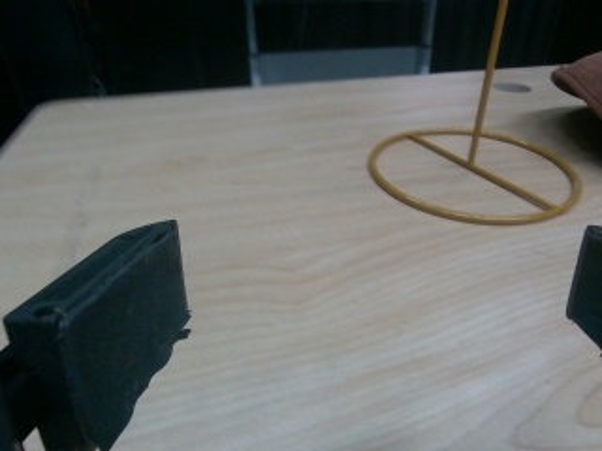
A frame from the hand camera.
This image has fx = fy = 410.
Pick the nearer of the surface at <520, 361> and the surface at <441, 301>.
surface at <520, 361>
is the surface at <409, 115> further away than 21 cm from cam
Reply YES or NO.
YES
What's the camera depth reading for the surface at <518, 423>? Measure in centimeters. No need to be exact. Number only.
14
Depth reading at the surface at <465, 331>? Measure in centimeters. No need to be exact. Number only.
18
